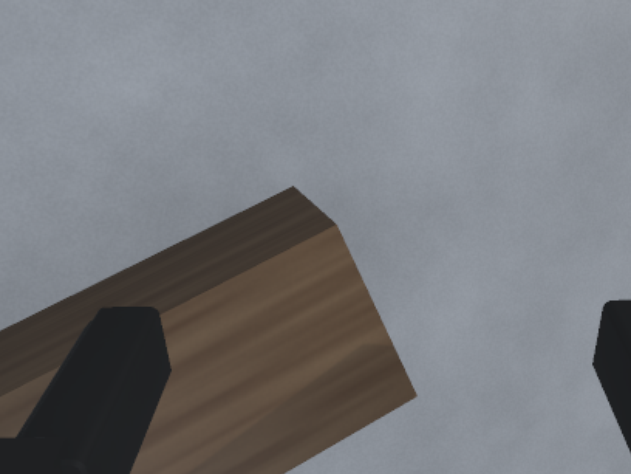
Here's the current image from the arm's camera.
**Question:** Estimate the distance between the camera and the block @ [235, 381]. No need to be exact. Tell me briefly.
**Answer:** I'd estimate 130 mm.

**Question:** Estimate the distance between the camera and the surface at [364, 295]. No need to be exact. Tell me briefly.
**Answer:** I'd estimate 132 mm.

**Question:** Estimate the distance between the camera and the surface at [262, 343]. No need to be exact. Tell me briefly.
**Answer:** I'd estimate 129 mm.

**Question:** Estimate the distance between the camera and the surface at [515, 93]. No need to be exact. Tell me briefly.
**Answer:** I'd estimate 179 mm.

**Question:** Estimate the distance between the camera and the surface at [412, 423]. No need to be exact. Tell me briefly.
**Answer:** I'd estimate 196 mm.

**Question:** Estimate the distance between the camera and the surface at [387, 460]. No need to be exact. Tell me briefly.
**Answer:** I'd estimate 197 mm.

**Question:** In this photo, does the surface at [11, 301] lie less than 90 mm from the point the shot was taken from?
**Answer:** nope

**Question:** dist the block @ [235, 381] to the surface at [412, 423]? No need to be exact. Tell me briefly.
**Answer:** Approximately 84 mm.

